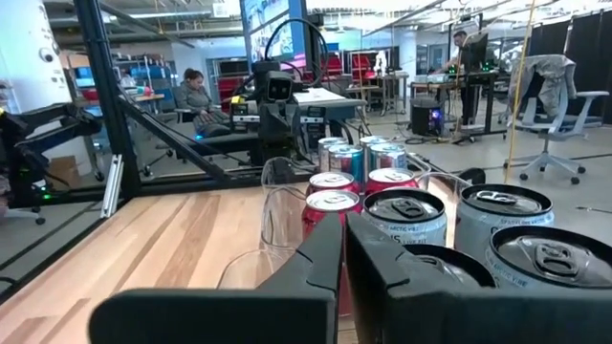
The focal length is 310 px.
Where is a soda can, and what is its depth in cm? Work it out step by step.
Position in the image: (345, 154)
Endpoints: (329, 167), (362, 166)
Span in pixels = sqrt((362 - 329)^2 + (167 - 166)^2) = 33 px
Physical span ≈ 5.2 cm
Distance = focal length * physical span / span in pixels = 310 * 5.2 / 33 = 48.8 cm
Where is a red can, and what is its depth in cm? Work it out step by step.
Position in the image: (392, 177)
Endpoints: (367, 183), (413, 176)
Span in pixels = sqrt((413 - 367)^2 + (183 - 176)^2) = 47 px
Physical span ≈ 5.7 cm
Distance = focal length * physical span / span in pixels = 310 * 5.7 / 47 = 37.6 cm
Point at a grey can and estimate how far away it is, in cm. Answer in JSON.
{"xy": [498, 205], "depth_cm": 21.3}
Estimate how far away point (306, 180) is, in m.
0.762
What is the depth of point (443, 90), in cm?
520.0
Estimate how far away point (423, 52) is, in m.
5.295
